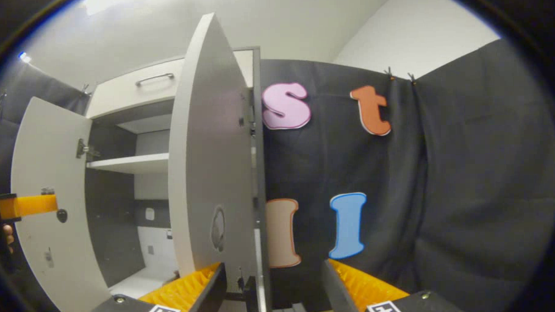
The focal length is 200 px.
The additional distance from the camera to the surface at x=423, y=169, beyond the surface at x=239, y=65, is 30.8 centimeters.
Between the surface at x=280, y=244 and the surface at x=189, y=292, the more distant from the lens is the surface at x=280, y=244.
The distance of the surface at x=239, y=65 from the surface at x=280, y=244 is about 67.8 centimeters.
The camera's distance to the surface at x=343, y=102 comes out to 77.7 centimeters.
